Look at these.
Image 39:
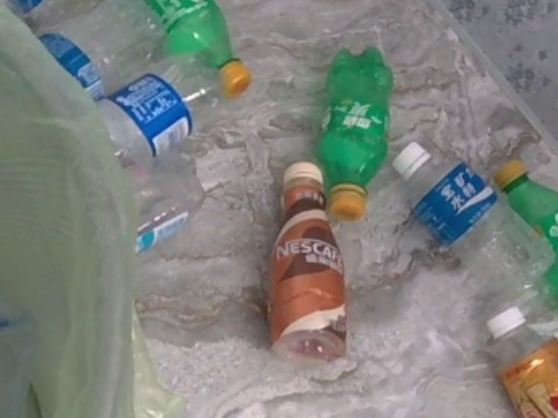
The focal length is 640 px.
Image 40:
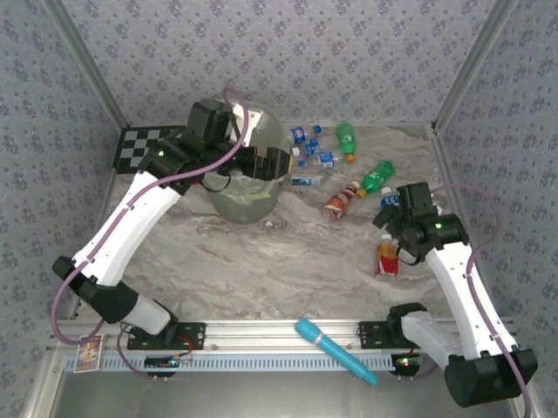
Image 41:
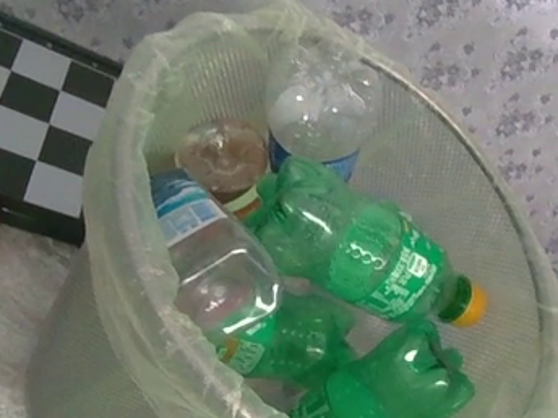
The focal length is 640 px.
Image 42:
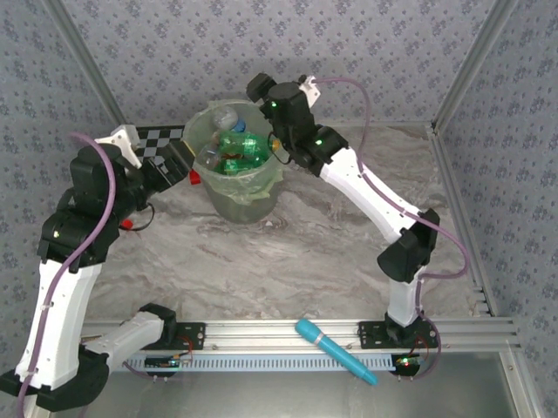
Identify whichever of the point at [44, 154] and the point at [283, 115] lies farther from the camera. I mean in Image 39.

the point at [283, 115]

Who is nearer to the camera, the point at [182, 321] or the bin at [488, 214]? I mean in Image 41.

the point at [182, 321]

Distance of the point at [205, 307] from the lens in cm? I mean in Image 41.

around 27.8 centimeters

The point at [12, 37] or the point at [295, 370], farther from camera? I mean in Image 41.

the point at [12, 37]

